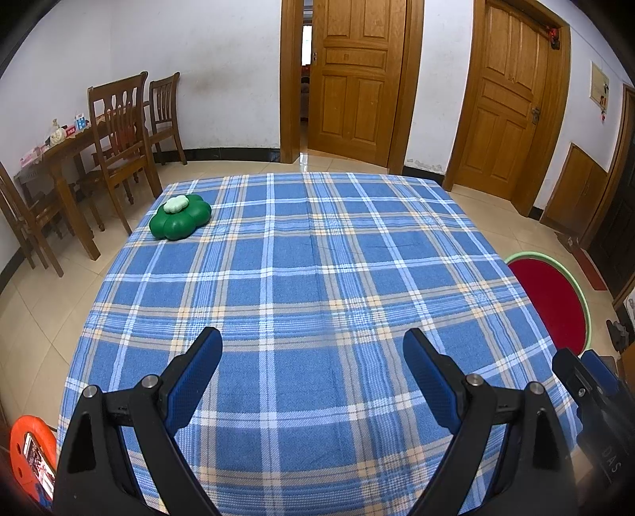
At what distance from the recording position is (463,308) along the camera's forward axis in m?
0.23

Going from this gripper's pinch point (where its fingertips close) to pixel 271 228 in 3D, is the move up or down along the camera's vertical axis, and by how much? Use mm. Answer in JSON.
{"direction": "up", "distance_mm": 79}

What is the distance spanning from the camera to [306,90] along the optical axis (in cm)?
191.5

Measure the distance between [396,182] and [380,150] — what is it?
66.24 inches

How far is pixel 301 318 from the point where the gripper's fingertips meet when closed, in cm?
9.2

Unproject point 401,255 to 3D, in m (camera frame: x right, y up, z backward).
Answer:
(0.106, 0.008, -0.287)

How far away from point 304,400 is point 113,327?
216 millimetres

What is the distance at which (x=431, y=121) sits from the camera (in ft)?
4.60

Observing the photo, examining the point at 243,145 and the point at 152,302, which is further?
the point at 243,145

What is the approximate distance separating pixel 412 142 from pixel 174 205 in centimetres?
176.4

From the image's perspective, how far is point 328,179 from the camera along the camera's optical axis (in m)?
0.43

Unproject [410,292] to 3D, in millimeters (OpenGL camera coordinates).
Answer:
(103, -32, -245)

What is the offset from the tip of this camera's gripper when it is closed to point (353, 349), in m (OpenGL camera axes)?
(0.033, -0.040, -0.068)

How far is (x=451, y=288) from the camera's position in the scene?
24.8cm

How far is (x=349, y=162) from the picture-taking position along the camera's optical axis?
1974 mm

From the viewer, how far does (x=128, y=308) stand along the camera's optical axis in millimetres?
212

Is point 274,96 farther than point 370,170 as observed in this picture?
No

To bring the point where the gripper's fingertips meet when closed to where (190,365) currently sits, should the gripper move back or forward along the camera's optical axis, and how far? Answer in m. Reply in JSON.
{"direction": "back", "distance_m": 0.054}

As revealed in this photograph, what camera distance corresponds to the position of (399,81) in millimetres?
1396

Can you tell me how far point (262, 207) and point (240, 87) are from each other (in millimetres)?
1799

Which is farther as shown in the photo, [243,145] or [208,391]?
[243,145]

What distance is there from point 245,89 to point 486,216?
2104 millimetres

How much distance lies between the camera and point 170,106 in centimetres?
156.9

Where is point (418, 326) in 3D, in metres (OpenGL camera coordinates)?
(0.100, -0.061, -0.215)

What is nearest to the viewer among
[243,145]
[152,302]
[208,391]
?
[208,391]

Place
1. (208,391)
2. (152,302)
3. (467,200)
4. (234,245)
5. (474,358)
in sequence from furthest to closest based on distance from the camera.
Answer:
(467,200) → (234,245) → (152,302) → (474,358) → (208,391)

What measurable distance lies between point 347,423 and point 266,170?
1910 mm
